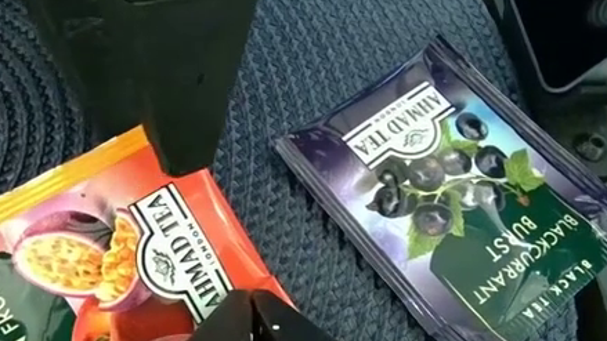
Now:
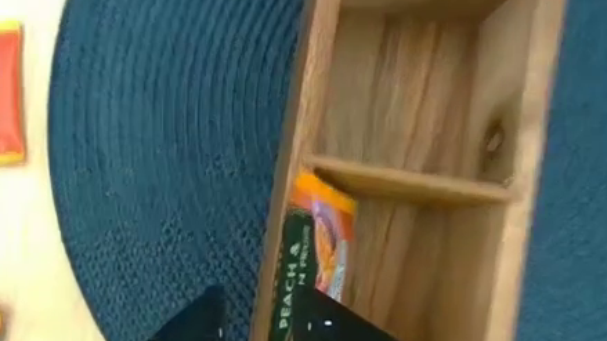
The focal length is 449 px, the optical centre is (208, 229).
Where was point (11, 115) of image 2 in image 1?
out of view
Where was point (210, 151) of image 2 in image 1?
out of view
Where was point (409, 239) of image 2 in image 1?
out of view
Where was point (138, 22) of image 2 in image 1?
out of view
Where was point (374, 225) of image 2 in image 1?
out of view
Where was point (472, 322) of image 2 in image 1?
out of view
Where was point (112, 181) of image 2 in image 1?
out of view
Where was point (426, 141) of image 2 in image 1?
out of view
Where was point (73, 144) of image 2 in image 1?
out of view
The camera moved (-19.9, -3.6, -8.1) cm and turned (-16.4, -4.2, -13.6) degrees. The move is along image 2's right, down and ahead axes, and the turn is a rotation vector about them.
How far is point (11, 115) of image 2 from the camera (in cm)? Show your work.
In image 1: out of view, so can't triangulate
Depth ≈ 20.3 cm
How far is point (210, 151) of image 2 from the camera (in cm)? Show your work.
In image 1: out of view, so can't triangulate
Depth ≈ 20.2 cm
